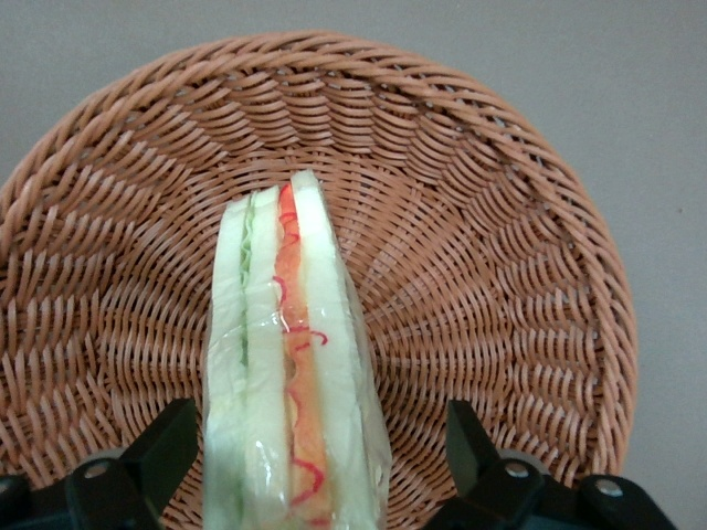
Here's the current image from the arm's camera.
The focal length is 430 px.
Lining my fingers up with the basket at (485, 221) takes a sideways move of 3.0 in right.
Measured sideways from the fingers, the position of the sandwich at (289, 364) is 0.4 in left.
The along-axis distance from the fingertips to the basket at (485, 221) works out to 2.4 in.
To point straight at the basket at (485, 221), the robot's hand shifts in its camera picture up.
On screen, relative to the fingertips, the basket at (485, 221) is higher.
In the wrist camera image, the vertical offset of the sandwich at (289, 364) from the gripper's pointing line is 1.1 in up.
